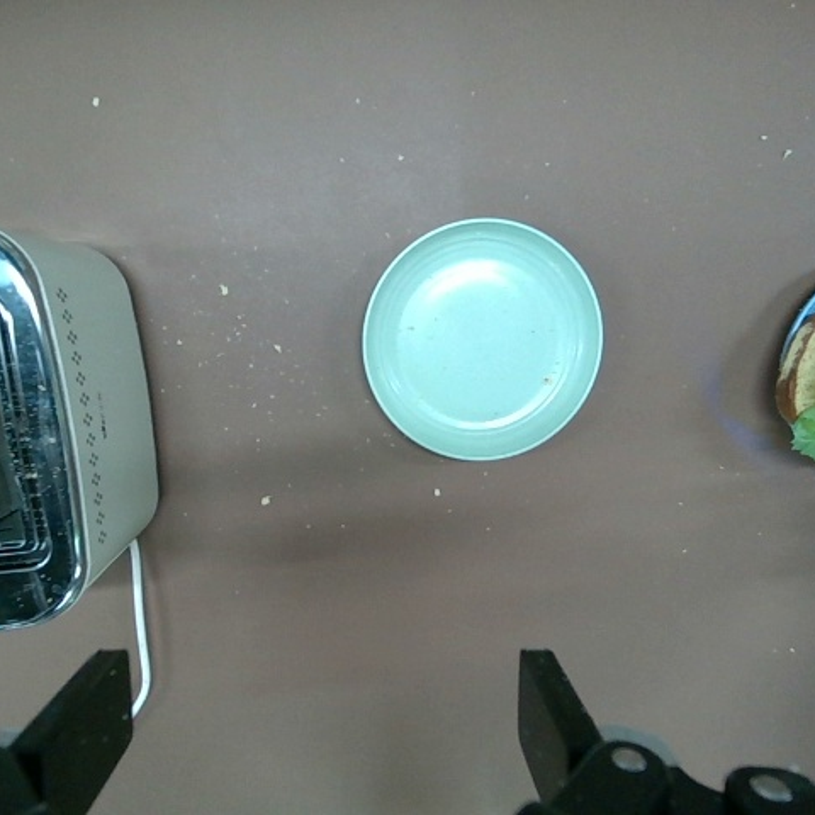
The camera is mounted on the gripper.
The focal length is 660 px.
Query: To push the toaster off the nearer of the photo's left and right edges, which side of it do I poke, right or left? Return JSON.
Result: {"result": "right"}
Query: Is the toaster lost if only the right half of the frame is kept? Return JSON.
Result: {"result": "yes"}
